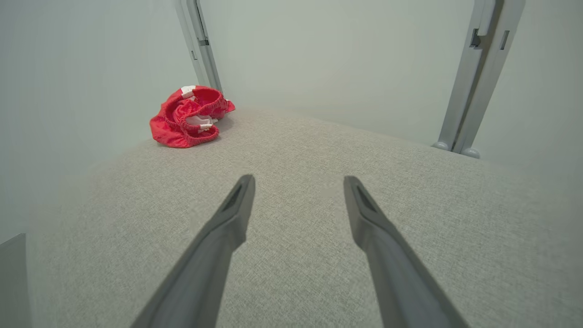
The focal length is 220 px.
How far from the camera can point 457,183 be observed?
0.850 ft

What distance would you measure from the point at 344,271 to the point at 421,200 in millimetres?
121

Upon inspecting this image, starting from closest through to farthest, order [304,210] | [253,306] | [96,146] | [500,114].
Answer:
[253,306]
[304,210]
[500,114]
[96,146]

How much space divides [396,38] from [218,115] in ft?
1.51

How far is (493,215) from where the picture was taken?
0.21 m

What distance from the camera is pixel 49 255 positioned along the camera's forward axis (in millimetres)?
257

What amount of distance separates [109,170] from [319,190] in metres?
0.37

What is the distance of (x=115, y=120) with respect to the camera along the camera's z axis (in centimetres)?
79.6

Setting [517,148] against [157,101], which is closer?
[517,148]

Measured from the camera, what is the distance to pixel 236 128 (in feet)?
1.50

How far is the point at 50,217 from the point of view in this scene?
314mm

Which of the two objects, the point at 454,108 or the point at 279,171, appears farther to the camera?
the point at 454,108

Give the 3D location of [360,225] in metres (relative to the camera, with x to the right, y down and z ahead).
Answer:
(0.026, 0.023, 0.083)

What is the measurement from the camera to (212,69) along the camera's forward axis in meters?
1.04

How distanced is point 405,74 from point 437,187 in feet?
1.38

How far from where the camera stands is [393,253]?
0.07 metres

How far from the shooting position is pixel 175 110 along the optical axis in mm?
417

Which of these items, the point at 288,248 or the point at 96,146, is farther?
the point at 96,146

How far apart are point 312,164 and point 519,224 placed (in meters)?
0.22

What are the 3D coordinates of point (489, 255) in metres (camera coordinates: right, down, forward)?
(0.166, 0.077, 0.181)

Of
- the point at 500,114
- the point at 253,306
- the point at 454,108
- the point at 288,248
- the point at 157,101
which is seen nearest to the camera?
the point at 253,306

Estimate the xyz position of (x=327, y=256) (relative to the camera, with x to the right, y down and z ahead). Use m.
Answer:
(0.032, 0.082, 0.198)

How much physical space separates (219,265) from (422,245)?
19.1 cm
